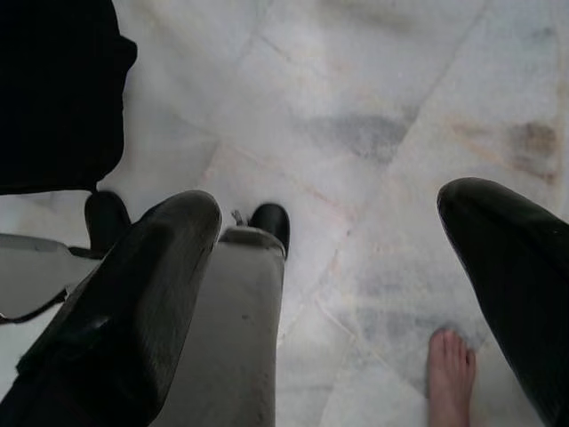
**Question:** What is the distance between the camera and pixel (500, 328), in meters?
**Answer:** 0.078m

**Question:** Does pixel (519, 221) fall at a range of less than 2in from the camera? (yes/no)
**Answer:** no

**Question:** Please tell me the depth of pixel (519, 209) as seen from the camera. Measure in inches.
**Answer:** 2.9in

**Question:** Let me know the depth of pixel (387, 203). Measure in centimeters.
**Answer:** 60.6cm

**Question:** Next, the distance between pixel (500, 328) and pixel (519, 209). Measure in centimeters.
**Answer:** 2.6cm

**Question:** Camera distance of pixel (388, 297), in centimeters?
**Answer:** 61.5cm

